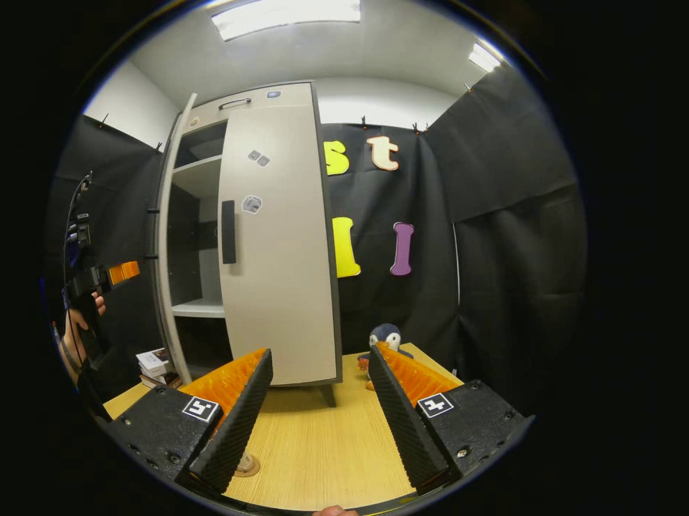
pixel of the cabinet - (255, 236)
